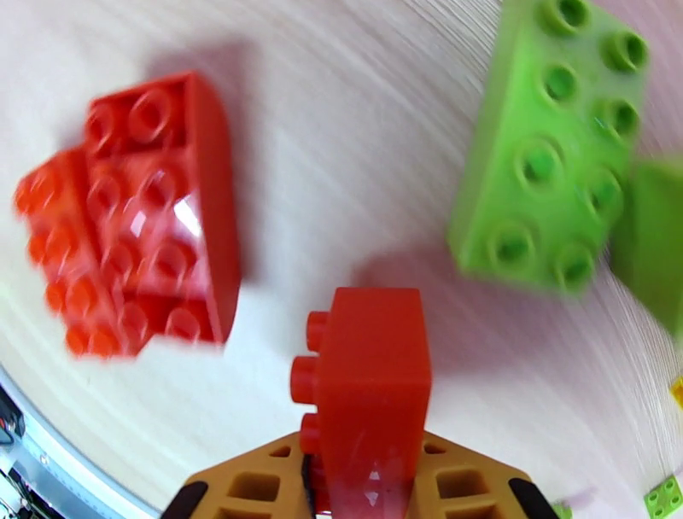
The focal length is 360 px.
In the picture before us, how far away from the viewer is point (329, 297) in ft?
0.308

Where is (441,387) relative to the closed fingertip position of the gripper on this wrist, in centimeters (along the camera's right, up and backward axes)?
(2.5, 1.2, -1.4)

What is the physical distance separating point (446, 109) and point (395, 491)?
84mm

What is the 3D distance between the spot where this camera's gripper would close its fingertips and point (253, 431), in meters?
0.052

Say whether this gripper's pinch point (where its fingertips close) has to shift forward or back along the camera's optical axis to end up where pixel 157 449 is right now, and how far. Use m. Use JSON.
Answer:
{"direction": "forward", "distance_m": 0.050}

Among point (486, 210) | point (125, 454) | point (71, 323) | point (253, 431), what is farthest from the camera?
point (125, 454)

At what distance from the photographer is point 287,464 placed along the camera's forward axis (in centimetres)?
7.0

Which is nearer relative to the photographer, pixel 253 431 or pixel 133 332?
pixel 133 332

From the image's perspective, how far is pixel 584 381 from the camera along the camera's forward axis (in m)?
0.101

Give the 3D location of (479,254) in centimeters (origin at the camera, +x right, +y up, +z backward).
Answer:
(2.4, 0.3, -6.5)

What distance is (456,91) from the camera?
7.0cm

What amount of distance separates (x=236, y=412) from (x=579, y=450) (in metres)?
0.145

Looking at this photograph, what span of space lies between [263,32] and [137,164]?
41 millimetres

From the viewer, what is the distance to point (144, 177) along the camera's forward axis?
0.208 feet

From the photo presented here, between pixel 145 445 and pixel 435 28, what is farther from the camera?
pixel 145 445

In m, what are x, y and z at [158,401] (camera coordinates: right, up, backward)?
(-0.079, -0.054, -0.122)

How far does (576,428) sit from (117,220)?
0.549 ft

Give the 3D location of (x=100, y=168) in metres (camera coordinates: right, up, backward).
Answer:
(-0.058, 0.023, -0.063)

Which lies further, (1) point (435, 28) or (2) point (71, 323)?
(2) point (71, 323)

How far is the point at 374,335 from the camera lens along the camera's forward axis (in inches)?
2.50

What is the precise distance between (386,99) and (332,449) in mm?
72

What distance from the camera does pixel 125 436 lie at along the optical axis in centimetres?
14.1

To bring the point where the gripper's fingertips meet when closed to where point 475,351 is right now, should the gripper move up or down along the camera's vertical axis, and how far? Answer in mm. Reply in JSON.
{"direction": "up", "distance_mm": 25}

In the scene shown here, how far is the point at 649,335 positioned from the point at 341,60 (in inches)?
5.13

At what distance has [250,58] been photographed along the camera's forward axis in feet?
0.229

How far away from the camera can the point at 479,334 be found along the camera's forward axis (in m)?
0.095

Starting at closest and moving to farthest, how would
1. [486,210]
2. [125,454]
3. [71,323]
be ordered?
[486,210] → [71,323] → [125,454]
